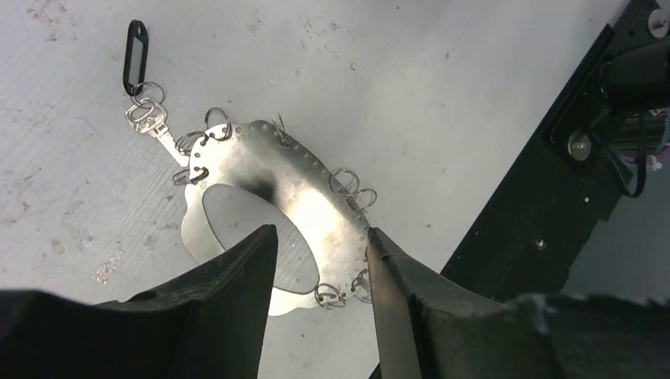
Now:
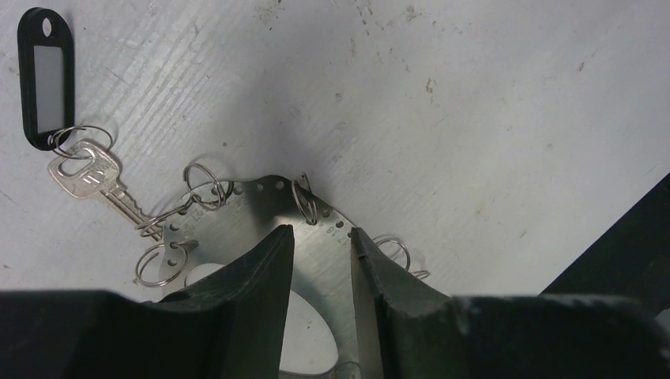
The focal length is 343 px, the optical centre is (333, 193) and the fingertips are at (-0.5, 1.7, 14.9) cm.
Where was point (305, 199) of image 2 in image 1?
[282, 137]
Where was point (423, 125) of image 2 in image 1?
[353, 91]
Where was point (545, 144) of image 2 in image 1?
[439, 104]
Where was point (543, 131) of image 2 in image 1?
[435, 95]
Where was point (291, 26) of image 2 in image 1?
[266, 34]
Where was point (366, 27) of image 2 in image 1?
[309, 34]
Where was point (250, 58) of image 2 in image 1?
[244, 51]
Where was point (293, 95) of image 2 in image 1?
[270, 72]
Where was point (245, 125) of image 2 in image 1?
[241, 89]
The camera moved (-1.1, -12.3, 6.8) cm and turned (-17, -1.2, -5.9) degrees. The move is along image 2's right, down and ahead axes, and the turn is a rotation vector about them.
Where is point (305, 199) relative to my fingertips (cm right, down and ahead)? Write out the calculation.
In image 1: (282, 137)
Lens distortion: small
Without the rotation = (282, 137) rotated by (17, 1.2, 5.9) degrees = (297, 19)
Disparity in y = 19 − 199 = -180 px
Pixels from centre = 19 − 193 = -174 px
Depth = (focal length × move down − pixels from centre × move ahead) / disparity = (343 × (-12.3) − (-174) × 6.8) / (-180) = (-4218.9 − (-1183.2)) / (-180) = -3035.7 / (-180) = 16.9 cm
Right of the camera = (x − centre x) × depth / focal length = (305 − 333) × 16.9 / 343 = -1.4 cm
Down from the camera = (y − centre y) × depth / focal length = (199 − 193) × 16.9 / 343 = 0.3 cm
Offset = (right, down, depth) − fingertips = (-1.4, 0.3, 16.9) − (-0.5, 1.7, 14.9) = (-0.9, -1.4, 2.0) cm
Is that point where the fingertips would close? no
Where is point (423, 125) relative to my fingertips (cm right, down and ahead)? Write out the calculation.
In image 1: (353, 91)
Lens distortion: small
Without the rotation = (353, 91) rotated by (17, 1.2, 5.9) degrees = (382, -31)
Disparity in y = -31 − 125 = -156 px
Pixels from centre = -31 − 193 = -224 px
Depth = (focal length × move down − pixels from centre × move ahead) / disparity = (343 × (-12.3) − (-224) × 6.8) / (-156) = (-4218.9 − (-1523.2)) / (-156) = -2695.7 / (-156) = 17.3 cm
Right of the camera = (x − centre x) × depth / focal length = (423 − 333) × 17.3 / 343 = 4.5 cm
Down from the camera = (y − centre y) × depth / focal length = (125 − 193) × 17.3 / 343 = -3.4 cm
Offset = (right, down, depth) − fingertips = (4.5, -3.4, 17.3) − (-0.5, 1.7, 14.9) = (5.0, -5.1, 2.4) cm
Is that point where the fingertips would close? no
